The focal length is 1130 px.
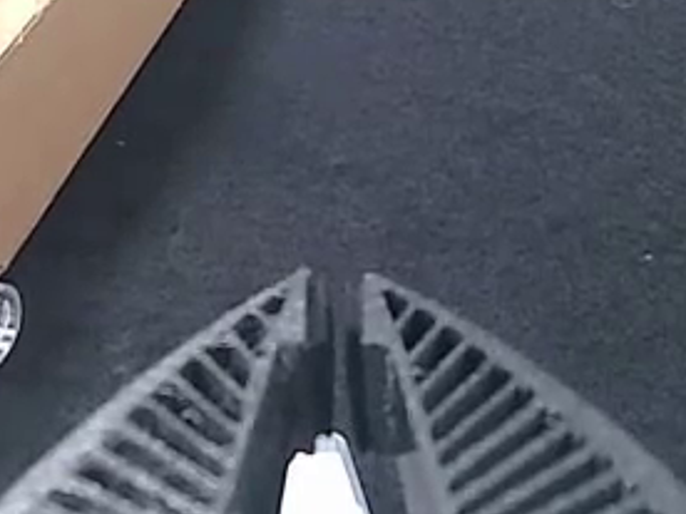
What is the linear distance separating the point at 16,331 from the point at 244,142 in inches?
3.04

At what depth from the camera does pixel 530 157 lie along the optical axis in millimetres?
276

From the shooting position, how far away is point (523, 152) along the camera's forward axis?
0.911ft

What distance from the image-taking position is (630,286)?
0.816 feet

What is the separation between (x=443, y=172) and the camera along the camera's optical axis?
0.275 meters

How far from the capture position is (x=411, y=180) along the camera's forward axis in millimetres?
274

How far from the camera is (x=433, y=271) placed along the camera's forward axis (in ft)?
0.835

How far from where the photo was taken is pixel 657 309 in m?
0.244

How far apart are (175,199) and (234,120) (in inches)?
1.17

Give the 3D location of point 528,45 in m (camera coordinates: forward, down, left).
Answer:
(0.304, -0.058, -0.051)

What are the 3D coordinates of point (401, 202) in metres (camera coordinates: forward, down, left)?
(0.270, -0.013, -0.014)

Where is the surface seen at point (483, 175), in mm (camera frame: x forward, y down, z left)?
(273, -20, -34)

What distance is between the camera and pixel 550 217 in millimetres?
263

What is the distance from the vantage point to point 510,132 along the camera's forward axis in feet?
0.927

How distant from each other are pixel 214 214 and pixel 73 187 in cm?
3.7

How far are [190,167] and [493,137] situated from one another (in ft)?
0.250
